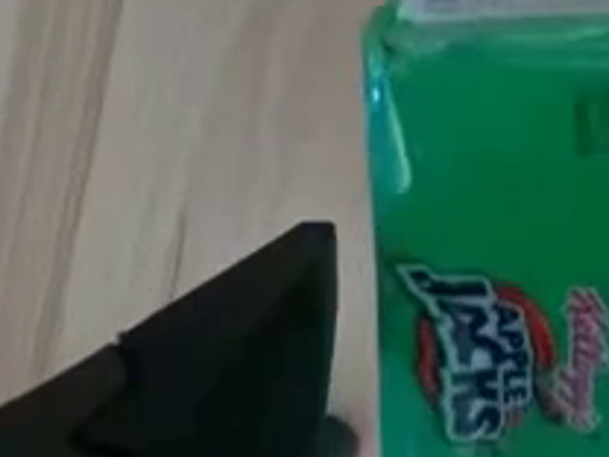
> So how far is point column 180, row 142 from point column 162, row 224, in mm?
22 mm
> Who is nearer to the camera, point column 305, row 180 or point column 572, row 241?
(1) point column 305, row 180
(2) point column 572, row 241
2
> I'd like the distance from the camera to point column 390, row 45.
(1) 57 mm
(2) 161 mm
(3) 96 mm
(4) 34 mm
3
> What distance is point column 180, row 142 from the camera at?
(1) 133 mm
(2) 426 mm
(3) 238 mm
3
